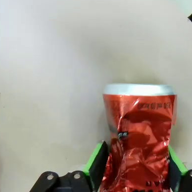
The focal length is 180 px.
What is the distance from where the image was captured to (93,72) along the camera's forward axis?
146mm

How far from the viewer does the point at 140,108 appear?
109 mm

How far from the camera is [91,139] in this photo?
0.153m

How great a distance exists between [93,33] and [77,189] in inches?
4.53

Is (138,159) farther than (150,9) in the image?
No

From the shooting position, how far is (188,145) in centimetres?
14.9

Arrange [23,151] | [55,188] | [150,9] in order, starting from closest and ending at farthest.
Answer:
[55,188], [150,9], [23,151]

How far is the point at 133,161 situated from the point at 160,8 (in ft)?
0.410

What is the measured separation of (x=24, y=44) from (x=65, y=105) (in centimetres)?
6.5

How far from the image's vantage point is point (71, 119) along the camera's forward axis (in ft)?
0.499

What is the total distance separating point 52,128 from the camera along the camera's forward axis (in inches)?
6.06

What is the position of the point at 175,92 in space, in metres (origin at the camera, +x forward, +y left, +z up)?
(0.145, -0.068, 0.004)

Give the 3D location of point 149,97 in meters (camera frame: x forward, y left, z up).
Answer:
(0.108, -0.033, -0.001)

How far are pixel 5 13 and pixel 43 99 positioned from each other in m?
0.090

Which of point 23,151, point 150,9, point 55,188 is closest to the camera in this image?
point 55,188

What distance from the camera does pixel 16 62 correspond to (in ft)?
0.489

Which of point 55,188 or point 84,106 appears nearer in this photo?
point 55,188

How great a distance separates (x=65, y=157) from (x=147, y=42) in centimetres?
12.3

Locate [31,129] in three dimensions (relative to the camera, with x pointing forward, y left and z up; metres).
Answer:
(0.155, 0.059, -0.029)

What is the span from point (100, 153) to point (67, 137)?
0.038 metres

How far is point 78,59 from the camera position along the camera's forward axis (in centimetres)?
14.6

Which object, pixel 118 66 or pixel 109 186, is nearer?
pixel 109 186

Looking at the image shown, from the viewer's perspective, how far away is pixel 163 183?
0.107 metres
